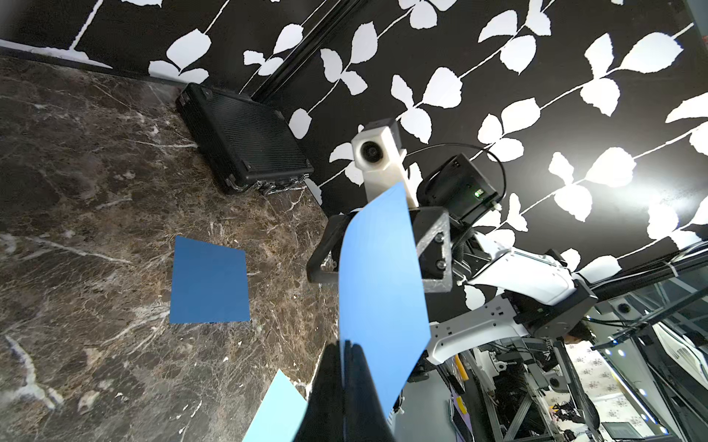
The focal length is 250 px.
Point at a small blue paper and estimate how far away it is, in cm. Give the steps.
Pixel: (210, 280)
Edges: (209, 243), (209, 322)
Size in pixels = 322 − 243 = 79 px
Real size ≈ 11.6 cm
Depth = focal length × real size ÷ size in pixels = 250 × 11.6 ÷ 79 = 36.7 cm
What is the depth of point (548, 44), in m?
0.598
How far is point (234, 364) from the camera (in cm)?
34.7
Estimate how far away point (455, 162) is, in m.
0.265
